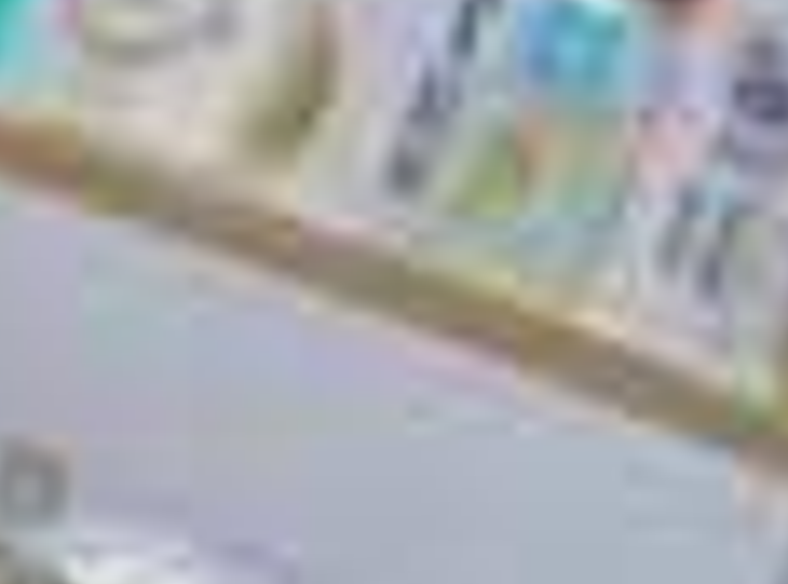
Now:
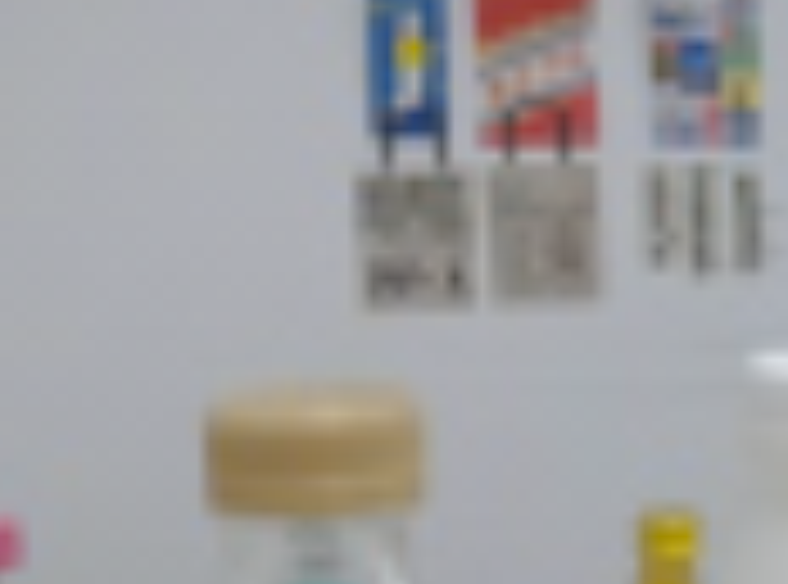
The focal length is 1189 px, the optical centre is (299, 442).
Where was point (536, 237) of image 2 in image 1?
hidden
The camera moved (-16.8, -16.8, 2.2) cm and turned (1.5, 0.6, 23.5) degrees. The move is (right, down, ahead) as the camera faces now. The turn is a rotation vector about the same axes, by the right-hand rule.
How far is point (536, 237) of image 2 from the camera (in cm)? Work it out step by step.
In image 1: hidden, so can't triangulate
Depth by eye ≈ 197.9 cm
